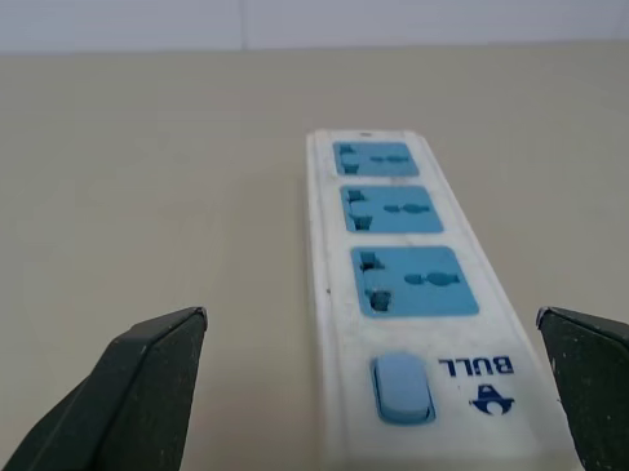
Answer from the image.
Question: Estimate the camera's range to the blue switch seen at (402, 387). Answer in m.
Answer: 0.113 m

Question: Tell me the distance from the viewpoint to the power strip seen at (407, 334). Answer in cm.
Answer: 12.9 cm

